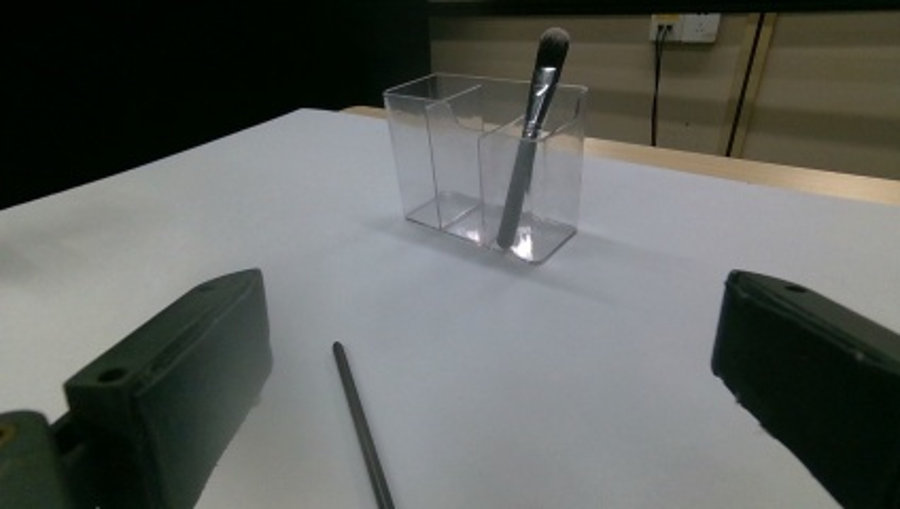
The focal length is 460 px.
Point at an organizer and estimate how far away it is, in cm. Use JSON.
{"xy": [476, 147], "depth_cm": 28.4}
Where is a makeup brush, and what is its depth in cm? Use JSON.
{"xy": [555, 39], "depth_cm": 28.6}
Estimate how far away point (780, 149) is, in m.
1.279
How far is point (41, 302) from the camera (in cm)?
31.9
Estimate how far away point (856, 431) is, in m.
0.064
